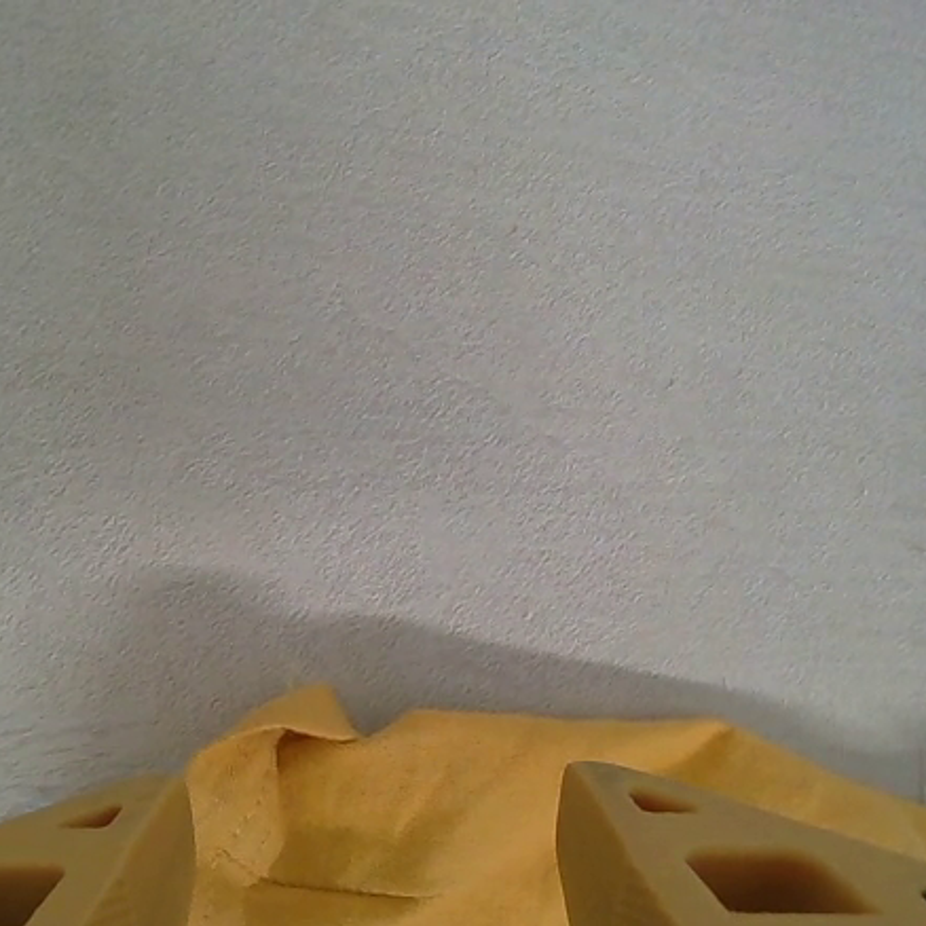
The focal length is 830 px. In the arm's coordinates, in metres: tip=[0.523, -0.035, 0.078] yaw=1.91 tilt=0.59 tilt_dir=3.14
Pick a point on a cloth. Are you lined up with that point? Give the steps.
Cloth: at (377, 872)
Where the gripper would land: (308, 731)
Error right in the image ≈ 0.012 m
Error up in the image ≈ -0.023 m
Image right, in the arm's axes = (cos(yaw), sin(yaw)) = (cos(1.91), sin(1.91)) = (-0.333, 0.943)
Image up, in the arm's axes = (-sin(yaw), cos(yaw)) = (-0.943, -0.333)
Move = error right × image right + error up × image up = 0.012 × (-0.333, 0.943) + (-0.023) × (-0.943, -0.333) = (0.018, 0.019) m
New position = tip + move = (0.523, -0.035) + (0.018, 0.019) = (0.541, -0.016) m
Length of the move = √(0.018² + 0.019²) = 0.026 m
Lined up (within 0.02 m)? 0.026 ≥ 0.02, so no
